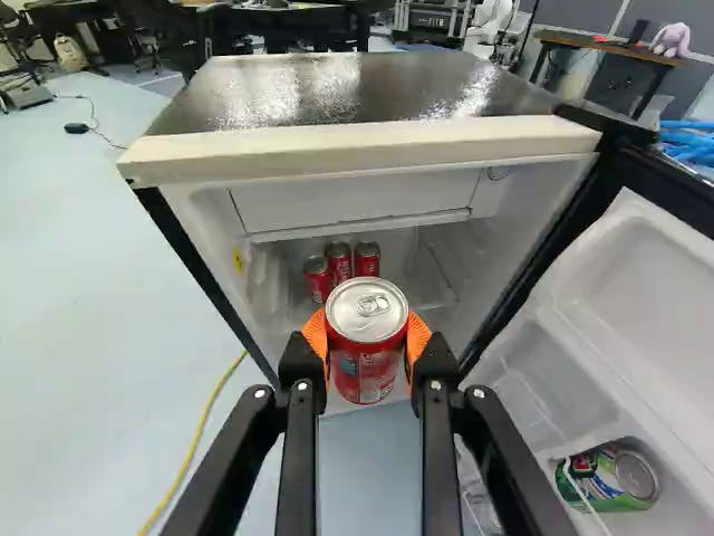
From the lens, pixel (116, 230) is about 1.334 m away.
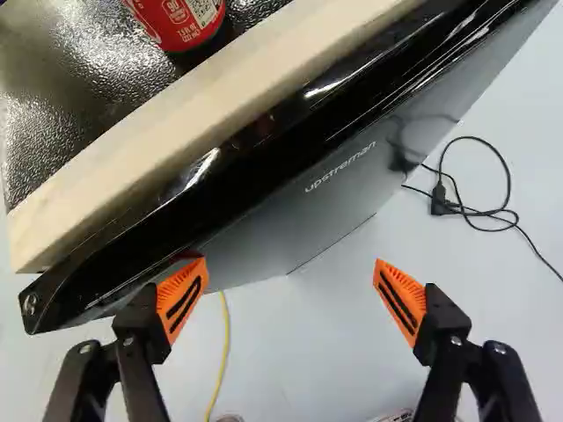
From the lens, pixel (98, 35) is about 0.181 m away.
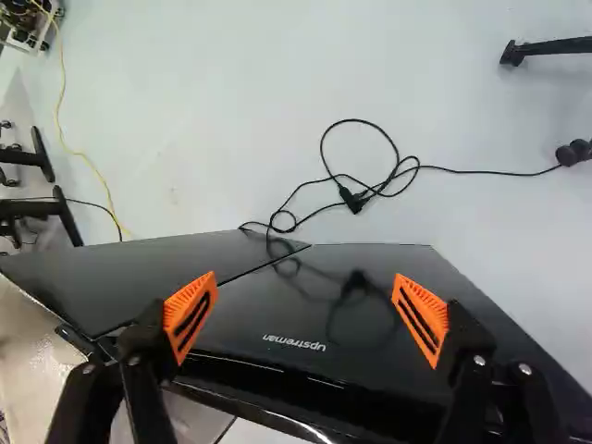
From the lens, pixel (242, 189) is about 1.120 m away.
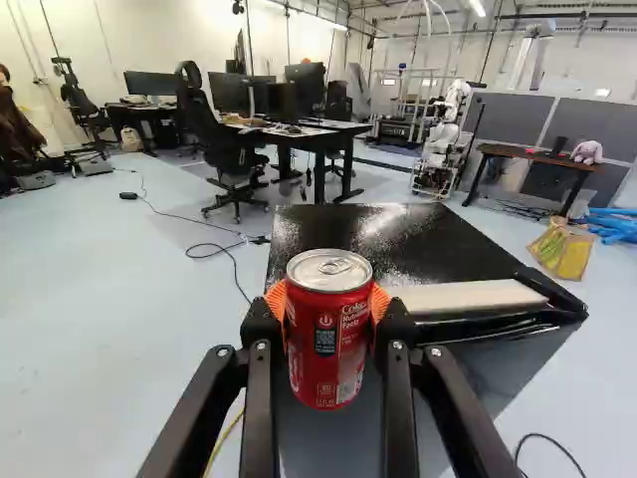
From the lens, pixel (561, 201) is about 2.687 m away.
